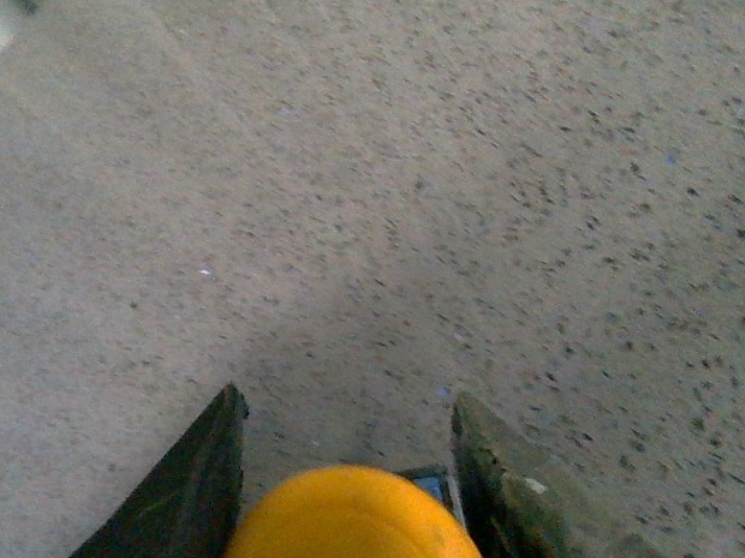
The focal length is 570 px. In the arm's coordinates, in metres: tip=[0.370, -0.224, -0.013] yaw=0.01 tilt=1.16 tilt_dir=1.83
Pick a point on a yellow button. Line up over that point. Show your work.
Yellow button: at (356, 545)
Spot straight below the gripper: (427, 475)
Offset right in the picture ≈ 0.010 m (measured in the arm's xy plane; from this camera angle, the point appears left of the landing spot)
Offset up in the picture ≈ -0.027 m
Picture right, in the arm's axes = (cos(yaw), sin(yaw)) = (cos(0.01), sin(0.01)) = (1.000, 0.010)
Picture up, in the arm's axes = (-sin(yaw), cos(yaw)) = (-0.010, 1.000)
Move = offset right × picture right + offset up × picture up = 0.010 × (1.000, 0.010) + (-0.027) × (-0.010, 1.000) = (0.010, -0.027) m
New position = tip + move = (0.370, -0.224) + (0.010, -0.027) = (0.380, -0.251) m
Distance to move = √(0.010² + (-0.027)²) = 0.029 m
Lined up before the move (within 0.02 m)? 0.029 ≥ 0.02, so no
